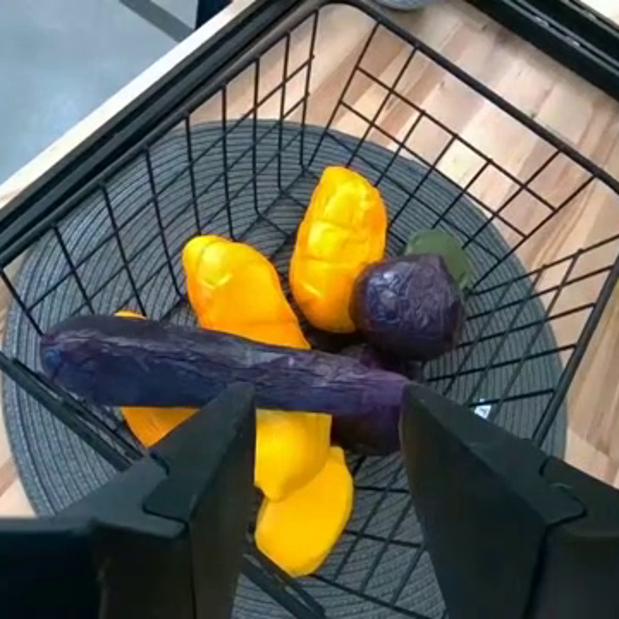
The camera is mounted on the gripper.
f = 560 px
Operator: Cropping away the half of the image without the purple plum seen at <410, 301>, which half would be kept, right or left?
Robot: Right
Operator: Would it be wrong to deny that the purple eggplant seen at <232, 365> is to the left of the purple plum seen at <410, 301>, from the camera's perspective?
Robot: Yes
